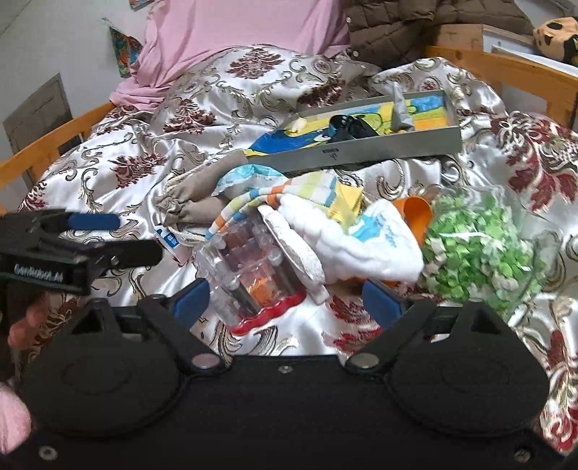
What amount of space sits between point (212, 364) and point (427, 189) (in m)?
0.26

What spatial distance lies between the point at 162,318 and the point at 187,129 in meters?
0.61

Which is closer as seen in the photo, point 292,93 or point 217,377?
point 217,377

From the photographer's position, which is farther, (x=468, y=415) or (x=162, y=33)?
(x=162, y=33)

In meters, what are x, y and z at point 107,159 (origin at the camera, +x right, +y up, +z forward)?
(-0.407, 0.181, 0.472)

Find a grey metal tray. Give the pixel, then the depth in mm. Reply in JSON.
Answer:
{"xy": [361, 153], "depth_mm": 333}

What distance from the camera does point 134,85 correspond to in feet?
2.49

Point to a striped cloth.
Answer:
(274, 197)

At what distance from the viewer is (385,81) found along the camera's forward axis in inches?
23.90

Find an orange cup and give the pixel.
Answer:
(416, 214)

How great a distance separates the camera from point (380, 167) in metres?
0.28

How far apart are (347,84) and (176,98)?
0.47 metres

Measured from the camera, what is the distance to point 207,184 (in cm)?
25.0

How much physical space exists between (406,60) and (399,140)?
21.38 inches

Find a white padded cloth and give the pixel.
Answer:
(357, 238)

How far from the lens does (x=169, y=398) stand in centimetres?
4.5

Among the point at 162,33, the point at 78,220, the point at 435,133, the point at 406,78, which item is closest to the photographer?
the point at 78,220

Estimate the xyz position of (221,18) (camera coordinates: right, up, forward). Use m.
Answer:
(-0.295, 0.899, 0.785)

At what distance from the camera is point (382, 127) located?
1.367 feet

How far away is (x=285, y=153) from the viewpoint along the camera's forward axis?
1.183ft

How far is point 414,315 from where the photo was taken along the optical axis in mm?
81

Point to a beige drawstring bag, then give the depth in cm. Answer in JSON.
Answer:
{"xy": [194, 208], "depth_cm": 23.4}
